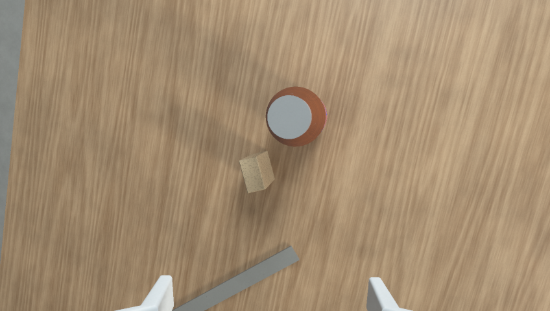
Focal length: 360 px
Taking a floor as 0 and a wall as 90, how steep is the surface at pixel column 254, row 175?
about 0°
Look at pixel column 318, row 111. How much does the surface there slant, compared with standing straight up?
about 22°
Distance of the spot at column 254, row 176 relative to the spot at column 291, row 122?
about 0.105 m
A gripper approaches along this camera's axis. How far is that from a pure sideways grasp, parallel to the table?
about 79°
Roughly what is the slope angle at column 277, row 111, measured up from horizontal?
about 0°
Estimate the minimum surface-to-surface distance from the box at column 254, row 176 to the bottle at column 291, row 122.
about 0.030 m
